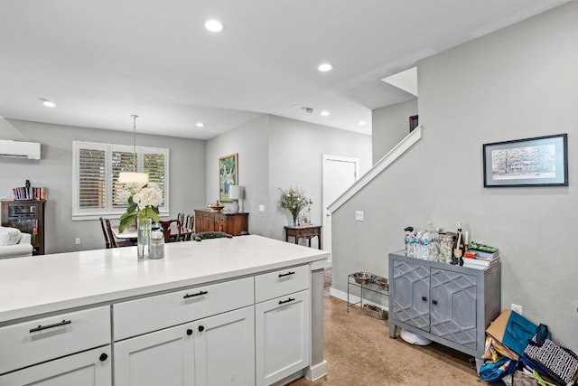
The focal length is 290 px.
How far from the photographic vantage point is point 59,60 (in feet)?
9.79

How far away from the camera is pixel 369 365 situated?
91.8 inches

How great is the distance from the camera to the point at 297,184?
5406 mm

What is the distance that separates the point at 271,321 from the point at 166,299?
701mm

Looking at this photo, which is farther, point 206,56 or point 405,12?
point 206,56

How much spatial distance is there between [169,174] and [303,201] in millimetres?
3573

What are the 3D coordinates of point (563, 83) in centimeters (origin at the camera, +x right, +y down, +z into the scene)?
(205, -82, 216)

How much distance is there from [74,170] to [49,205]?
81 cm

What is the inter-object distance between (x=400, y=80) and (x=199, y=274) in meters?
3.23

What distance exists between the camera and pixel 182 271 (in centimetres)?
162

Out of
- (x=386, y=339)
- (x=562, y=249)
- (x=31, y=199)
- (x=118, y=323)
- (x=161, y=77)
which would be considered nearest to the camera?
(x=118, y=323)

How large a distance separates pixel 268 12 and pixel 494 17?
5.86 ft

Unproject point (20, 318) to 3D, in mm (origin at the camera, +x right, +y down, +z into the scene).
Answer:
(-1062, 496, 1146)

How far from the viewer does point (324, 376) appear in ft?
7.08

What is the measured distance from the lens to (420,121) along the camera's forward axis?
3.02 m

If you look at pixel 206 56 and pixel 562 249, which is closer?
pixel 562 249

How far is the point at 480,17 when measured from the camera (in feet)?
7.54

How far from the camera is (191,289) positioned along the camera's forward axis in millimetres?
1550

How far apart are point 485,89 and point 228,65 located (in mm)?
2492

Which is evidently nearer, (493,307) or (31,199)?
(493,307)

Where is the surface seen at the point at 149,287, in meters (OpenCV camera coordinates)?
(-0.68, 0.46, 1.40)

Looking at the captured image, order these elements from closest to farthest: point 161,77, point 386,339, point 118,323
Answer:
point 118,323 < point 386,339 < point 161,77

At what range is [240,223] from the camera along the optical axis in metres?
5.39
